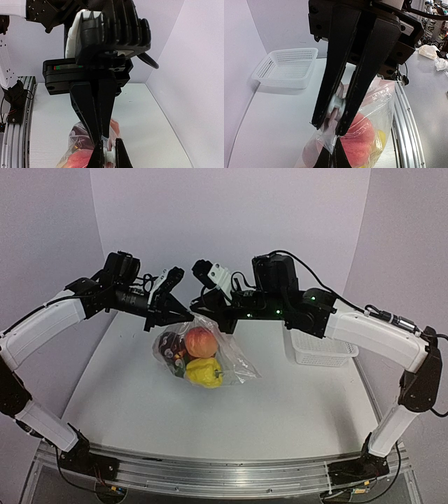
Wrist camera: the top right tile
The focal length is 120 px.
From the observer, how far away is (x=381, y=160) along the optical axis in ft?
1.077

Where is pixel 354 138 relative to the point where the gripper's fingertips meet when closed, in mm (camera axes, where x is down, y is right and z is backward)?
(6, 23, -20)

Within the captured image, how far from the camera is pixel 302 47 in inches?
29.80

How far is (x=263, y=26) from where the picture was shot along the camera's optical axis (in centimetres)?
64.0

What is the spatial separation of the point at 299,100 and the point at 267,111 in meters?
0.176

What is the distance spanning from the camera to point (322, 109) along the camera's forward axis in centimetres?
6.4

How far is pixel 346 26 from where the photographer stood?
68 millimetres

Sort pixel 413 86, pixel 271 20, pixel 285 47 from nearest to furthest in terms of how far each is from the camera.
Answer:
pixel 413 86 < pixel 271 20 < pixel 285 47

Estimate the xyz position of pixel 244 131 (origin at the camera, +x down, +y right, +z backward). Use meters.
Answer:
(0.242, -0.427, -0.435)

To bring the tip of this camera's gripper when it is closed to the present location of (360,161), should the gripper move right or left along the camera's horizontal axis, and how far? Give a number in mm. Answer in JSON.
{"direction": "right", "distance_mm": 29}

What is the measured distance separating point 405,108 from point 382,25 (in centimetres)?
49.8

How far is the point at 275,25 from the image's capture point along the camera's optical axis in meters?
0.642

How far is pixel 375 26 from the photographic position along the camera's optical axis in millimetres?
65

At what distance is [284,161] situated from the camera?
35.1cm

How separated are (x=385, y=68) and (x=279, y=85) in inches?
22.00

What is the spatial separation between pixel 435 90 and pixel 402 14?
65.2 centimetres

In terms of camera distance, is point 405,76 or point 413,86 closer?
point 413,86

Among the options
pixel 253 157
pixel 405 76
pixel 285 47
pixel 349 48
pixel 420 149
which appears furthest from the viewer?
pixel 285 47

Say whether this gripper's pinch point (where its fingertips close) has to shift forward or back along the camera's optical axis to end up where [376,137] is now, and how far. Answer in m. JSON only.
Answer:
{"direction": "forward", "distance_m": 0.027}

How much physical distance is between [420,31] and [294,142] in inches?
19.01

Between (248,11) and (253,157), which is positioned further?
(248,11)

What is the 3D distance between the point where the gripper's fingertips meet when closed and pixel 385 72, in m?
0.087

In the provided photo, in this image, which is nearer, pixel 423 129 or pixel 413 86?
pixel 423 129

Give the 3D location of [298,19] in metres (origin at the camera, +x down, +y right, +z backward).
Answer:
(-0.370, -0.203, -0.620)

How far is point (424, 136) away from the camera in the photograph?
0.341 m

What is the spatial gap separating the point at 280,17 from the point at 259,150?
71.3 cm

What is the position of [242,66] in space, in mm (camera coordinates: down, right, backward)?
(-91, -510, -540)
